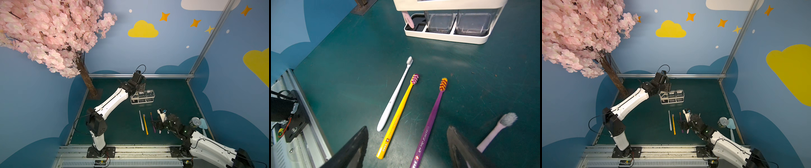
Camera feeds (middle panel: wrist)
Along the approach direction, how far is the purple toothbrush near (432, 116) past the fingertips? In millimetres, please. 74 millimeters.
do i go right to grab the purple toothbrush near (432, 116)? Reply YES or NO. YES.
